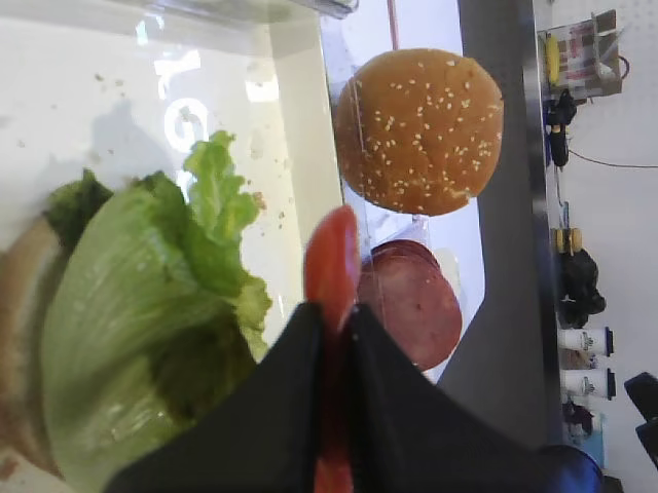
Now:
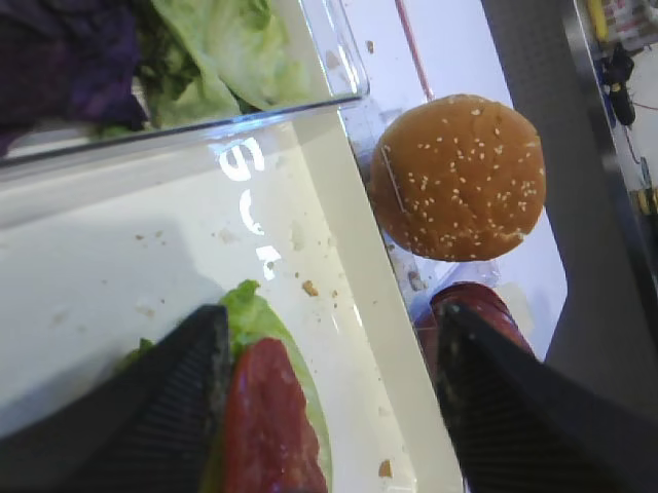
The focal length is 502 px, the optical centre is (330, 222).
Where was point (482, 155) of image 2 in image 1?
[449, 105]
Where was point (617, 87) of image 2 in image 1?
[557, 129]
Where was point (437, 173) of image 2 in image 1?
[404, 115]
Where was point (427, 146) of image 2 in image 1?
[399, 86]
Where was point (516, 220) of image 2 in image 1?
[467, 178]
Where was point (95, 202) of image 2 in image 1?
[57, 22]
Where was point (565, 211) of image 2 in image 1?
[492, 235]
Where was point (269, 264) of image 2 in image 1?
hidden
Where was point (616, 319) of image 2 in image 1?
[518, 344]
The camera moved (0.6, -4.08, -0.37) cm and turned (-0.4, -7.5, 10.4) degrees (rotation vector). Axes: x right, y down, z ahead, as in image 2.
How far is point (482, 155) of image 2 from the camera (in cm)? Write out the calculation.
Match in image 1: (449, 105)
Lens distortion: small
With the camera's turn undone = (449, 105) rotated by (0.4, 7.5, -10.4) degrees = (496, 70)
Shift in y = 70 - 155 = -85 px
Pixels from centre = 70 - 222 = -152 px
Depth = (focal length * move down - pixels from centre * move ahead) / shift = (502 * (-4.08) - (-152) * (-0.37)) / (-85) = (-2048.16 - 56.24) / (-85) = -2104.4 / (-85) = 24.8 cm
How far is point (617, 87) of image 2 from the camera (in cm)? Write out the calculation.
Match in image 1: (557, 129)
Lens distortion: small
With the camera's turn undone = (557, 129) rotated by (0.4, 7.5, -10.4) degrees = (619, 70)
Shift in y = 70 - 87 = -17 px
Pixels from centre = 70 - 222 = -152 px
Depth = (focal length * move down - pixels from centre * move ahead) / shift = (502 * (-4.08) - (-152) * (-0.37)) / (-17) = (-2048.16 - 56.24) / (-17) = -2104.4 / (-17) = 123.8 cm
